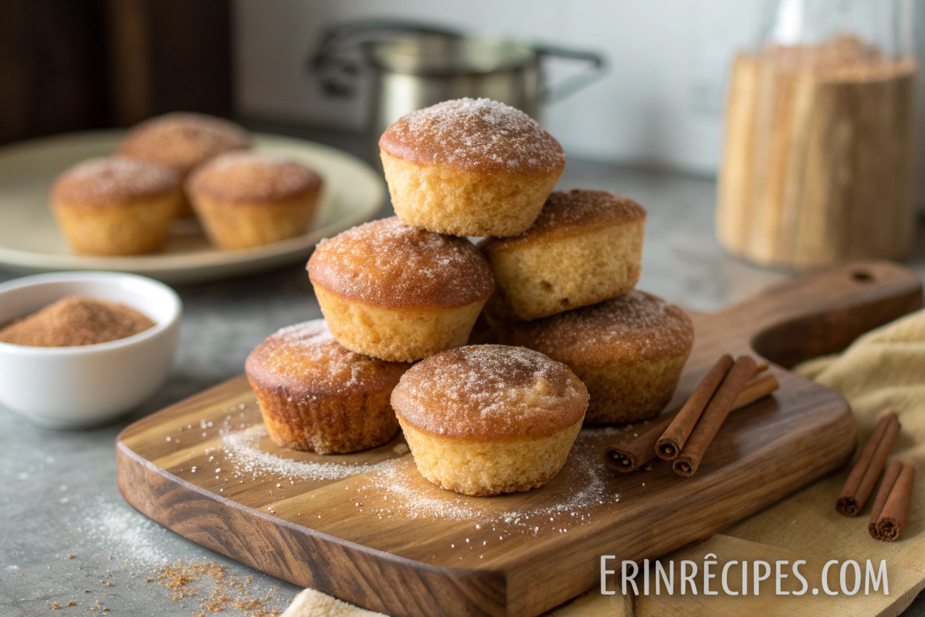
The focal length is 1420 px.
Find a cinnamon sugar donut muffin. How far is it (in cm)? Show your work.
Pixel: (616, 352)
Opposite edges: (498, 331), (683, 364)
Apparent size = √((683 − 498)² + (364 − 331)²) = 188 px
True size ≈ 7.3 cm
Distance = focal length × true size / apparent size = 1420 × 7.3 / 188 = 55.1 cm
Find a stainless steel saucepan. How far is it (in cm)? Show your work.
Pixel: (440, 69)
Opposite edges: (310, 64), (601, 75)
Apparent size = √((601 − 310)² + (75 − 64)²) = 291 px
True size ≈ 18.3 cm
Distance = focal length × true size / apparent size = 1420 × 18.3 / 291 = 89.3 cm
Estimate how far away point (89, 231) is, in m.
0.758
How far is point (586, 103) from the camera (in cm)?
98.9
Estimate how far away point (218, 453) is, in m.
0.539
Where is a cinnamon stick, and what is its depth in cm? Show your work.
Pixel: (648, 437)
Opposite edges: (607, 463), (776, 378)
Apparent size = √((776 − 607)² + (463 − 378)²) = 189 px
True size ≈ 6.9 cm
Distance = focal length × true size / apparent size = 1420 × 6.9 / 189 = 51.8 cm
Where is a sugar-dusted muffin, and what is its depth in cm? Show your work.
Pixel: (490, 417)
Opposite edges: (398, 416), (583, 417)
Apparent size = √((583 − 398)² + (417 − 416)²) = 185 px
True size ≈ 6.5 cm
Distance = focal length × true size / apparent size = 1420 × 6.5 / 185 = 49.9 cm
